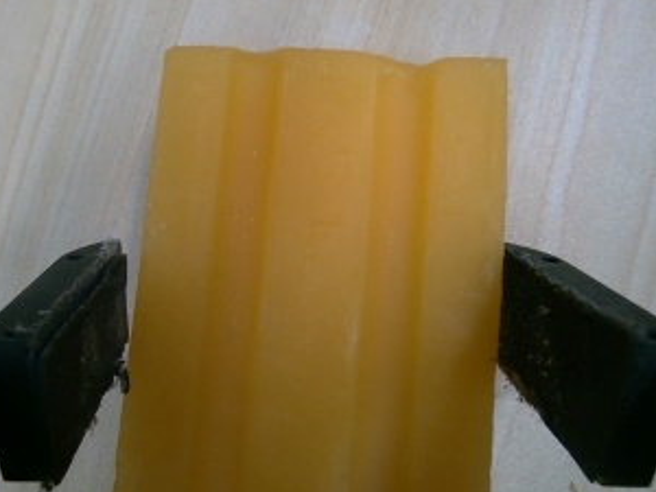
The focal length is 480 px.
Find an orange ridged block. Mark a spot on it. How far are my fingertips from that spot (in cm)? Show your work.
Where the fingertips would meet: at (303, 270), depth ~ 11.4 cm
Orange ridged block: at (315, 342), depth ~ 7.6 cm
Forward = object depth - fingertip depth = 7.6 - 11.4 = -3.8 cm
Right of the fingertips ~ -0.1 cm
Down from the fingertips ~ 0.9 cm
Total distance = sqrt(forward**2 + right**2 + down**2) = sqrt((-3.8)**2 + (-0.1)**2 + 0.9**2) = 3.9 cm
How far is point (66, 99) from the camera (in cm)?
13.5
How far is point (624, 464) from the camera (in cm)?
6.7
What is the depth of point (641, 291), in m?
0.116
